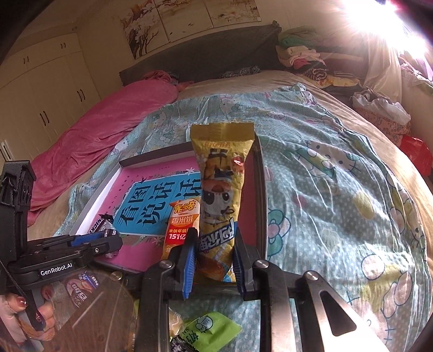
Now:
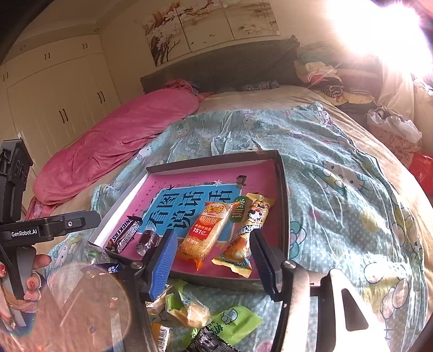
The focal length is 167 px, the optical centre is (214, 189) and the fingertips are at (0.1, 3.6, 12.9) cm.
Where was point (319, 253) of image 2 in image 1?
[307, 247]
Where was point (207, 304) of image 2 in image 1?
[179, 310]
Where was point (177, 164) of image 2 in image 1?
[149, 155]
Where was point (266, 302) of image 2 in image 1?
[245, 307]
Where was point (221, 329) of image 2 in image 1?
[197, 337]
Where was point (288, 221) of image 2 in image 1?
[266, 211]
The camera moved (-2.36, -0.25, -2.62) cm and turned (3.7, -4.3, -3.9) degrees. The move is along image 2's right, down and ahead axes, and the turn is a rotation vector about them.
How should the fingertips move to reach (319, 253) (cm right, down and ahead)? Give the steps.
In image 1: (307, 247)
Lens distortion: too large to triangulate
Depth ≈ 14.8 cm
Right of the camera ≈ 11.6 cm
Down from the camera ≈ 7.1 cm
From the fingertips = (right, down, depth) - fingertips = (11.6, 7.1, 14.8) - (0.1, 3.6, 12.9) = (11.5, 3.5, 1.9) cm
Is that point where the fingertips would close? no
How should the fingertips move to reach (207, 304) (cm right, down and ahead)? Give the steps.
In image 1: (179, 310)
Lens distortion: too large to triangulate
Depth ≈ 14.5 cm
Right of the camera ≈ -0.8 cm
Down from the camera ≈ 12.1 cm
From the fingertips = (right, down, depth) - fingertips = (-0.8, 12.1, 14.5) - (0.1, 3.6, 12.9) = (-0.9, 8.5, 1.6) cm
Is that point where the fingertips would close? no
